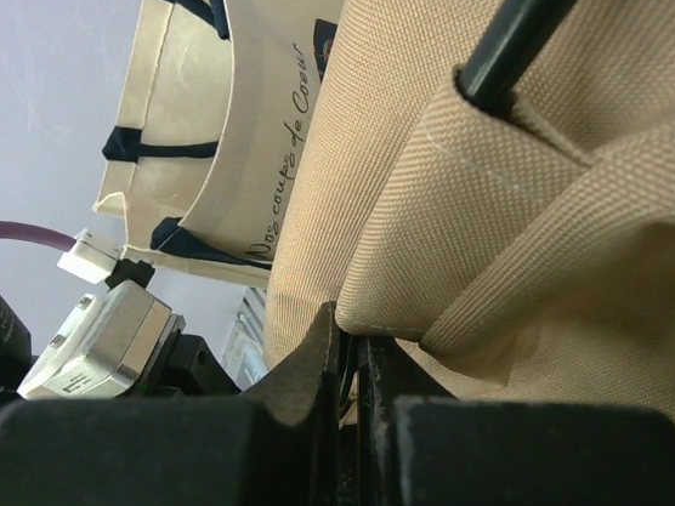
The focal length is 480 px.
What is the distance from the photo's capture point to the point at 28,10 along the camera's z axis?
451mm

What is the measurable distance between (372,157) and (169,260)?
321mm

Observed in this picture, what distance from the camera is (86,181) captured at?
55.5 cm

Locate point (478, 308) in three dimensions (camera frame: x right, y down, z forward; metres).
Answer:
(0.028, 0.011, 0.093)

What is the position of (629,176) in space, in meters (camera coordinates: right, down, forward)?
(0.040, -0.011, 0.063)

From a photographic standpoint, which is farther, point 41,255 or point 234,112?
point 41,255

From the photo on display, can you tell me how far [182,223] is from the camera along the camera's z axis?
32.6 cm

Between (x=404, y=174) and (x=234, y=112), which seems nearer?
(x=404, y=174)

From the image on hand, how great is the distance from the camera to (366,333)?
110 millimetres

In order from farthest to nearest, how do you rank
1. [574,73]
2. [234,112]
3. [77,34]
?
[77,34] → [234,112] → [574,73]

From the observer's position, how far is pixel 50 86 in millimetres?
490

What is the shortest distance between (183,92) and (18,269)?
0.288m

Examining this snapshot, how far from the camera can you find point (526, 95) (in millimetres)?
72

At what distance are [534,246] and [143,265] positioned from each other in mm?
182

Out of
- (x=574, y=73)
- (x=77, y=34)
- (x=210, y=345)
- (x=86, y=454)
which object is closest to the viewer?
(x=86, y=454)

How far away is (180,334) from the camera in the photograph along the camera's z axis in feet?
0.823

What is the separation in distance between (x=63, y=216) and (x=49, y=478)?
0.614 m

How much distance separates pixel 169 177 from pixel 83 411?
50.5 centimetres

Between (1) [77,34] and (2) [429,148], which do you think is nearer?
(2) [429,148]

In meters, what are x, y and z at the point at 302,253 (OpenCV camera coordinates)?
(-0.009, 0.000, 0.124)

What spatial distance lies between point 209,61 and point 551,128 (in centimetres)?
51.2

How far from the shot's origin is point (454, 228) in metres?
0.082

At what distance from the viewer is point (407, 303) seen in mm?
99
